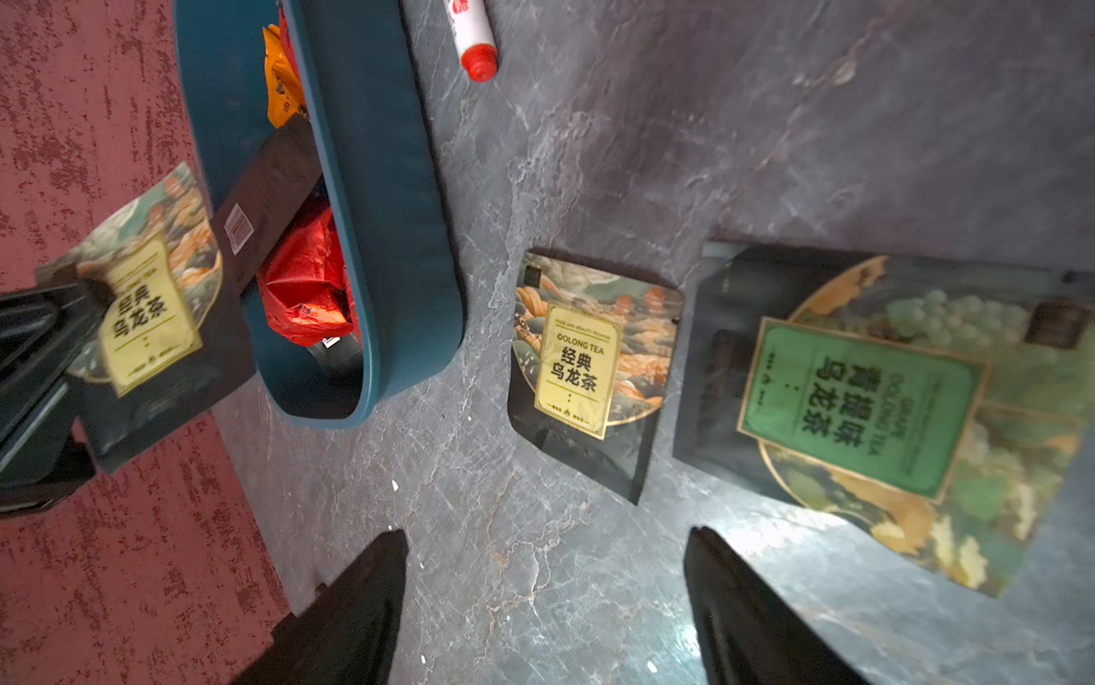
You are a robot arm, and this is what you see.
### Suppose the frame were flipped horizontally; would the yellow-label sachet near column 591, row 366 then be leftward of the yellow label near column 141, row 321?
yes

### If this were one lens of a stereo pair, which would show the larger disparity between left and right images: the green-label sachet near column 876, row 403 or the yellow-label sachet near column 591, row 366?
the green-label sachet

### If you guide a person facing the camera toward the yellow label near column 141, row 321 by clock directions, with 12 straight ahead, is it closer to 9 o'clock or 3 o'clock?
3 o'clock

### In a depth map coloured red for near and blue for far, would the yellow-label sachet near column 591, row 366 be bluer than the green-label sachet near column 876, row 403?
yes

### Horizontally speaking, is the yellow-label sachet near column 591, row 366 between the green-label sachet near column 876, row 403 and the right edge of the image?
no

